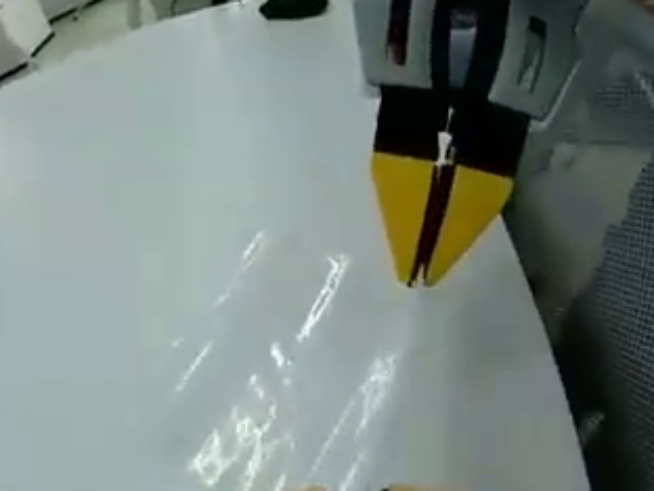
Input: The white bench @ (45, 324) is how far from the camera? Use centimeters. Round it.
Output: 30 centimeters
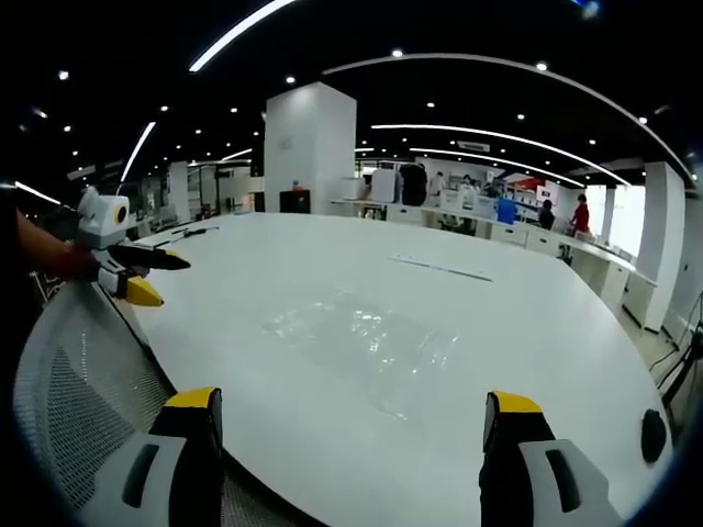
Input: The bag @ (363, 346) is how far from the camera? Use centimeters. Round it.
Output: 30 centimeters
